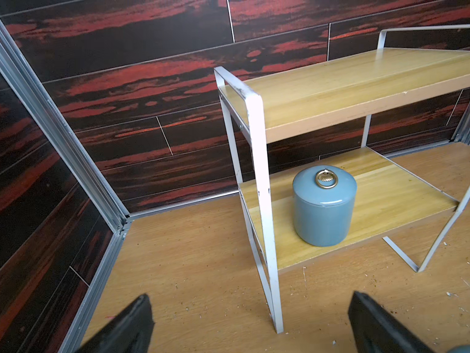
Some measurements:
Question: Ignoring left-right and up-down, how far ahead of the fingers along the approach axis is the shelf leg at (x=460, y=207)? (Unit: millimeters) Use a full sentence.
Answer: In the pointing direction, the distance still to close between the jaws and the shelf leg at (x=460, y=207) is 181 millimeters.

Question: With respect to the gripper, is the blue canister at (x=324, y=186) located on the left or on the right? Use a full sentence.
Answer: In this image, the blue canister at (x=324, y=186) sits on the gripper's right.

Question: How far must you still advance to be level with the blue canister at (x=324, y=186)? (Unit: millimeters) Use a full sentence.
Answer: Only counting the approach direction, the blue canister at (x=324, y=186) is forward of the fingertip plane by 145 millimeters.

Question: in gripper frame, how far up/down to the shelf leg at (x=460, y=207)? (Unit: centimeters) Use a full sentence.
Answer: For the arm to point straight at the shelf leg at (x=460, y=207), its up/down shift in the end effector's frame is 6.6 centimeters down.

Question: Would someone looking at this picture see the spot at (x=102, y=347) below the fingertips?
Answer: Yes.

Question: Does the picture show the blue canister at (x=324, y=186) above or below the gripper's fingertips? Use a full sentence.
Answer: The blue canister at (x=324, y=186) appears above the gripper's fingertips in the picture.

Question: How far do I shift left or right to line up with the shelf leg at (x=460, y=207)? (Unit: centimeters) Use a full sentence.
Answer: For the fingers to line up with the shelf leg at (x=460, y=207), the hand should shift 29.6 centimeters right.

